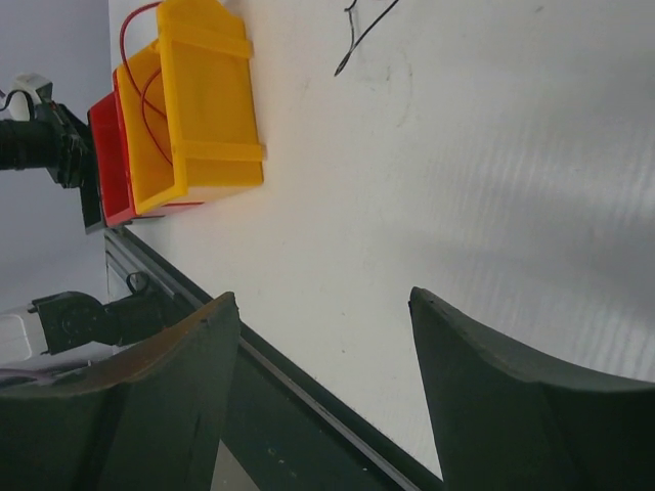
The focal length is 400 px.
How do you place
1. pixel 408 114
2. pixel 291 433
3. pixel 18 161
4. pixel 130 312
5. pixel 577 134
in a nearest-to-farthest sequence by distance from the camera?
pixel 577 134
pixel 408 114
pixel 291 433
pixel 18 161
pixel 130 312

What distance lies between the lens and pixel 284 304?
0.347 m

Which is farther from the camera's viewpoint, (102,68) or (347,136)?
(102,68)

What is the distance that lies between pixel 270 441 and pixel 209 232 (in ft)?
0.740

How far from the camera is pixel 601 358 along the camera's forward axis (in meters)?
0.170

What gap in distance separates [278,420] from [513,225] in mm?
281

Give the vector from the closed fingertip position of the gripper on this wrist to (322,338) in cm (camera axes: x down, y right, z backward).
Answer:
(5.0, -0.3, -16.2)

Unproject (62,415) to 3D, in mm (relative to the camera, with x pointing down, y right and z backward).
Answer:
(21, -34, -51)

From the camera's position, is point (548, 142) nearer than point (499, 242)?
Yes

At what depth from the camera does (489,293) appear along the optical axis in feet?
0.673

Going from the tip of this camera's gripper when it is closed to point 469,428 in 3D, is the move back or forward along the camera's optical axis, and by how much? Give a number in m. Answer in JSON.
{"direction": "back", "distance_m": 0.059}

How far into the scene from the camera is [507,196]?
193 mm

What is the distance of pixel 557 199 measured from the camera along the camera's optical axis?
0.177 metres

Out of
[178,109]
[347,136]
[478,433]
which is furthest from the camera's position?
[178,109]

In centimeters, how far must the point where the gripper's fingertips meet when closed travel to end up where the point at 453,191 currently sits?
10.7

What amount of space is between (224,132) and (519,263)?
243mm

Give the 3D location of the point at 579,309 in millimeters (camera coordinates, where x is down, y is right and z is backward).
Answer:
(26, 111, -175)

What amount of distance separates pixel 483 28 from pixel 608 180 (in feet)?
0.308

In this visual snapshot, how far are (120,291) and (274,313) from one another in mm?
512

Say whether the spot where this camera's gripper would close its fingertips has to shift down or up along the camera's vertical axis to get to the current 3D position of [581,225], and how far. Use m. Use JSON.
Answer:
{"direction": "up", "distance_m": 0.029}

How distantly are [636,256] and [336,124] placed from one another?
189 millimetres

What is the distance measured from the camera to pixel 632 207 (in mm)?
157

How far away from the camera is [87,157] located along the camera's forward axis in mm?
485

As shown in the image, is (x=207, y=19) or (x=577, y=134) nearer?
(x=577, y=134)

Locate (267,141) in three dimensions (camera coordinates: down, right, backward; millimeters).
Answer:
(-93, -52, -339)

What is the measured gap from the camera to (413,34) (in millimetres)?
222

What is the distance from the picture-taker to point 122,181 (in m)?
0.473
